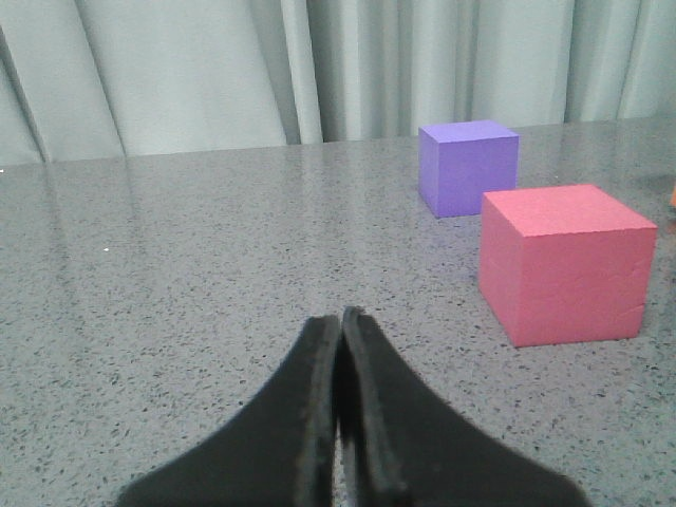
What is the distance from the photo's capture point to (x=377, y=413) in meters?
0.08

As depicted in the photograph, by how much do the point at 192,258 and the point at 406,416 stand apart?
0.31 metres

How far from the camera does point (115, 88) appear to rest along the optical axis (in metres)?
0.60

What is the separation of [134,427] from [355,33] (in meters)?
0.49

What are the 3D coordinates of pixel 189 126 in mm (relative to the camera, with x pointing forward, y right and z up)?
(625, -179, 125)

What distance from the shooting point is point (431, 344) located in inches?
10.05

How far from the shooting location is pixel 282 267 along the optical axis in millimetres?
341

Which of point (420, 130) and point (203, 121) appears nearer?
point (420, 130)

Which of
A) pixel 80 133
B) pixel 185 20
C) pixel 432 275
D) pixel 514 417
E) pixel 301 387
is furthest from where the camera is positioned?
pixel 80 133

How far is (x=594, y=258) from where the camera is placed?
9.13 inches

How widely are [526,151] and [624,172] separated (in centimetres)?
10.6

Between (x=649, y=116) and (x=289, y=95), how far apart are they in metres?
0.45

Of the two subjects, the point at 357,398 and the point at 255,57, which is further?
the point at 255,57

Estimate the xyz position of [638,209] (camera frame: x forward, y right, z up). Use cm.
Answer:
(39.4, 22.6, 1.5)

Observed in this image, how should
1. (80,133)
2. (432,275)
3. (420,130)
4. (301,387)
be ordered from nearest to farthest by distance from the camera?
1. (301,387)
2. (432,275)
3. (420,130)
4. (80,133)

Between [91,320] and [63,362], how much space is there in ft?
0.13

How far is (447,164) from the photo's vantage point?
38.5cm

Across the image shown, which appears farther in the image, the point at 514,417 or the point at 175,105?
the point at 175,105

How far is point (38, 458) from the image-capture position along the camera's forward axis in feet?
0.67

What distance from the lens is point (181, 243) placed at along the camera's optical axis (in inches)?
15.25

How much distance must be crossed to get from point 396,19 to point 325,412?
60.7cm

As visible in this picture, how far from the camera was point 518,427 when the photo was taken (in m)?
0.20

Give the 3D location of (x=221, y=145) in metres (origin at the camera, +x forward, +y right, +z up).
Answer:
(0.637, -0.144, 0.104)
